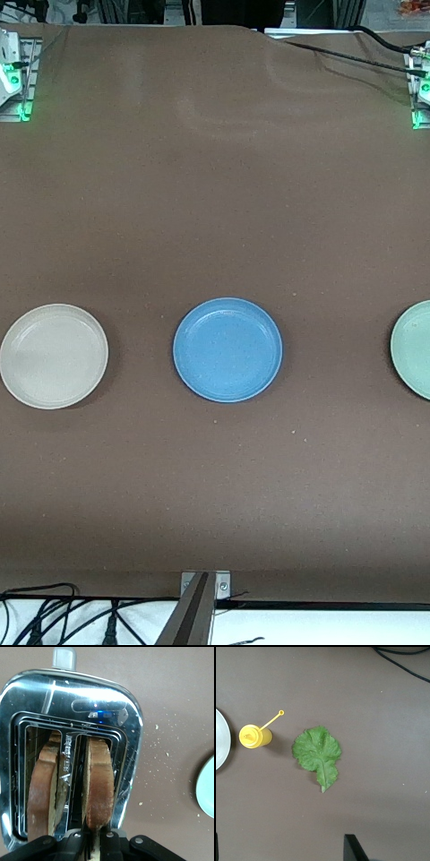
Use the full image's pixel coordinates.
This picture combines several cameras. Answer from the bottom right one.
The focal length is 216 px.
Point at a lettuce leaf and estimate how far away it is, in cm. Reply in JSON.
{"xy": [318, 751], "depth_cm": 54.7}
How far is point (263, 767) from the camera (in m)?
0.576
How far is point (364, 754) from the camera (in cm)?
56.4
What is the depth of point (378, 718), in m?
0.552
